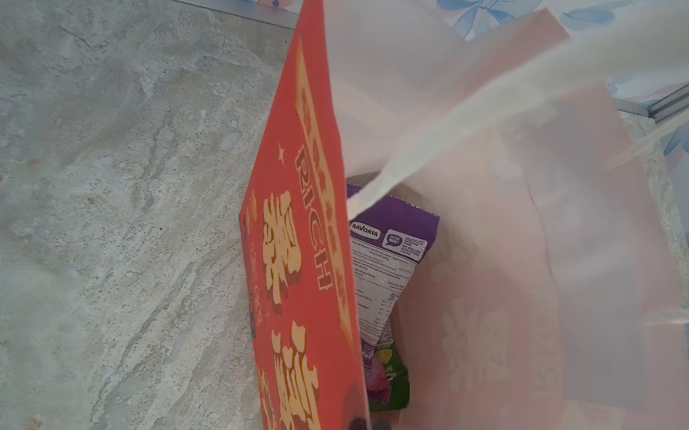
| nearer to lens (point (x=179, y=394) / point (x=204, y=57)) | Point (x=179, y=394) |
| distance from point (x=179, y=394) to point (x=290, y=355) | 191 mm |
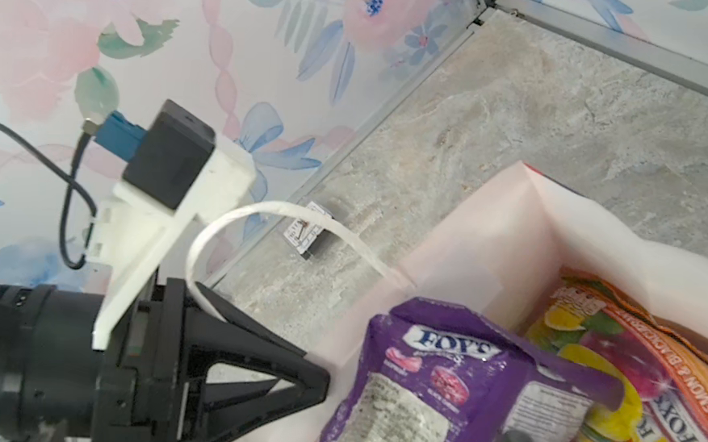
| nearer to lens (point (x=35, y=10) / point (x=185, y=427)) | Point (x=185, y=427) |
| distance from point (x=458, y=181) to point (x=673, y=275) | 363 mm |
